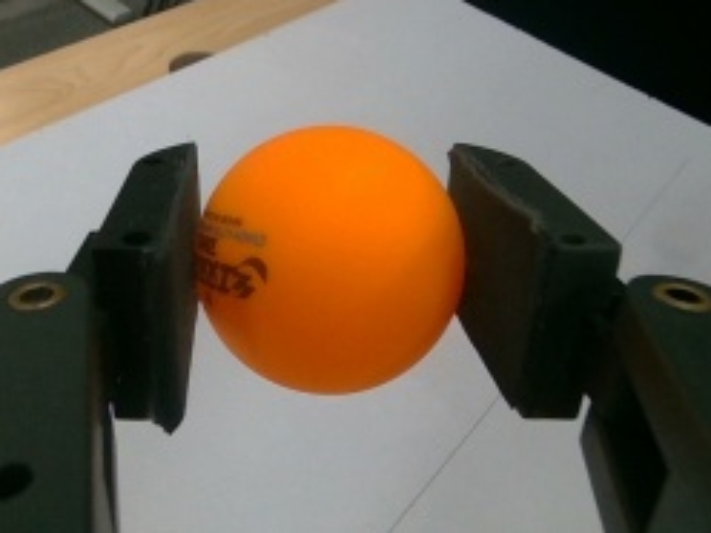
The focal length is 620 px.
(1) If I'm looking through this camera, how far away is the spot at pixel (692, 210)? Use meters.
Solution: 0.446 m
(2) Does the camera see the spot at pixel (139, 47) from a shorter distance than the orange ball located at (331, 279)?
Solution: no
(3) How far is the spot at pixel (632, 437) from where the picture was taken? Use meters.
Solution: 0.081 m
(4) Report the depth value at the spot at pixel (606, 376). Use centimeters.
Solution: 8.5 cm
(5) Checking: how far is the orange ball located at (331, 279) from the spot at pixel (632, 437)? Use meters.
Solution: 0.043 m
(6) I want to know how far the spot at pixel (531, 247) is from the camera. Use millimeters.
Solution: 87 mm
